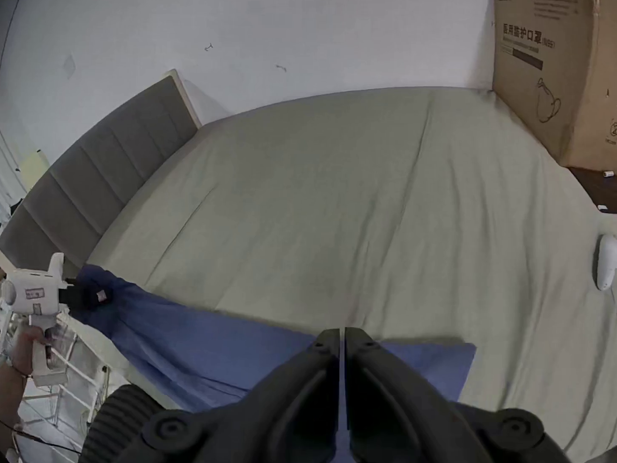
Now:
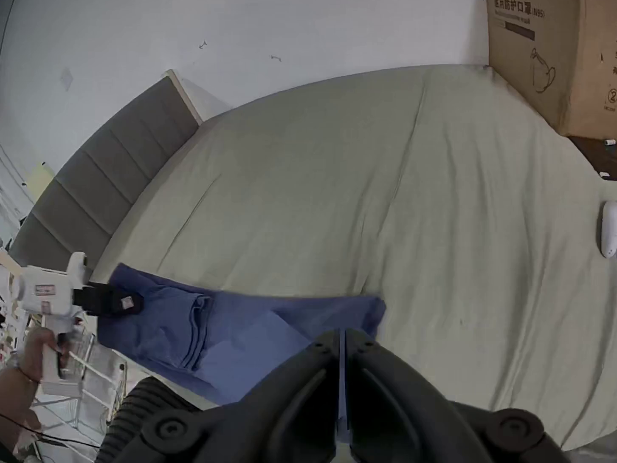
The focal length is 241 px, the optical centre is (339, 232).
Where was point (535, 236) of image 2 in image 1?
[535, 268]
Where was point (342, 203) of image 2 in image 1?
[345, 226]
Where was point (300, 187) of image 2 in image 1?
[302, 205]
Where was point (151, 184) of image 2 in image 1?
[145, 186]
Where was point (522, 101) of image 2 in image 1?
[525, 129]
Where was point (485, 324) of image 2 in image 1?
[485, 355]
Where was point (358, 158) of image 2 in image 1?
[362, 179]
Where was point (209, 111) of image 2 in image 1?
[209, 116]
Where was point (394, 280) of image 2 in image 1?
[398, 309]
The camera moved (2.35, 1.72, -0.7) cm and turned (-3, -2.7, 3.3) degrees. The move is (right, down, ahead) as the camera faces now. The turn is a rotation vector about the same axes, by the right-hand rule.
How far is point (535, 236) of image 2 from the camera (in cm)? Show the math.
Same point in image 1: (535, 268)
Lens distortion: too large to triangulate
Estimated depth ≈ 28.2 cm
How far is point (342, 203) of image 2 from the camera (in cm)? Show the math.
Same point in image 1: (345, 226)
Lens distortion: small
Without the rotation = (345, 226) rotated by (3, 2.7, -3.3) degrees = (356, 213)
Parallax in x = 356 − 342 = 14 px
Pixels from centre = 356 − 339 = 17 px
Depth = (focal length × move right − pixels from centre × move ahead) / parallax = (241 × 2.35 − 17 × (-0.7)) / 14 = (566.35 − (-11.9)) / 14 = 578.25 / 14 = 41.3 cm
